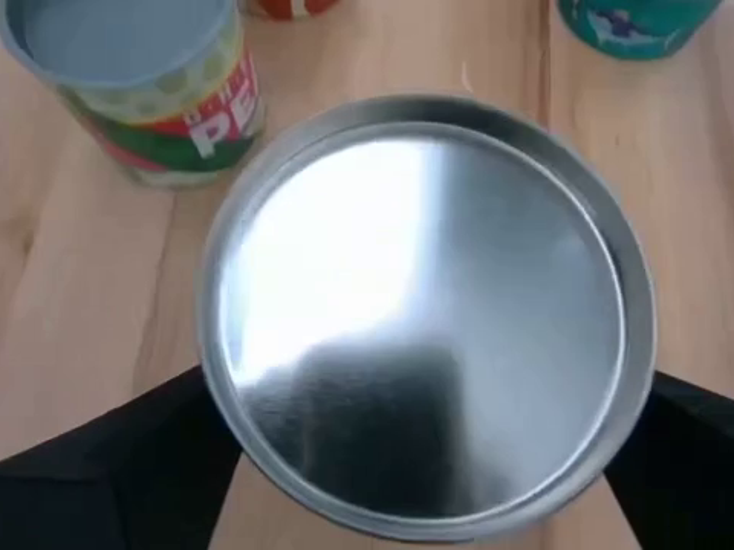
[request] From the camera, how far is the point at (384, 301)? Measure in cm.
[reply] 8.2 cm
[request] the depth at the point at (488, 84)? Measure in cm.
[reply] 20.1 cm
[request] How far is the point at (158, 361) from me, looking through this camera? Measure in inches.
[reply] 6.5 in
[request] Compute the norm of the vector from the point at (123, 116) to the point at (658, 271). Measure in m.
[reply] 0.184 m
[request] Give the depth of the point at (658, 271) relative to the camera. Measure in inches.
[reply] 7.0 in
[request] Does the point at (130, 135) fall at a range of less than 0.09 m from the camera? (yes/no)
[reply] No
